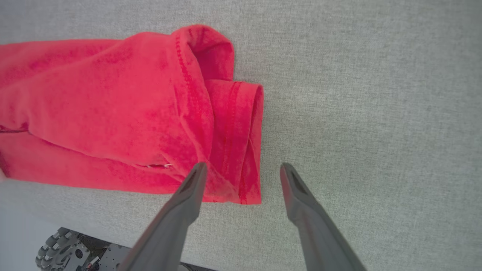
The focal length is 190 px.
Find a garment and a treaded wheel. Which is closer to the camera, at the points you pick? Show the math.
Garment: at (112, 112), depth ≈ 13.9 cm
Treaded wheel: at (54, 252), depth ≈ 41.5 cm
Compare the depths: 13.9 < 41.5
Closer to the camera: garment
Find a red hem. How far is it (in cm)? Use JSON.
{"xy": [241, 143], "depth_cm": 12.8}
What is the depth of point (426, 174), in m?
0.131
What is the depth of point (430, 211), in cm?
13.3
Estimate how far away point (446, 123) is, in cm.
12.8
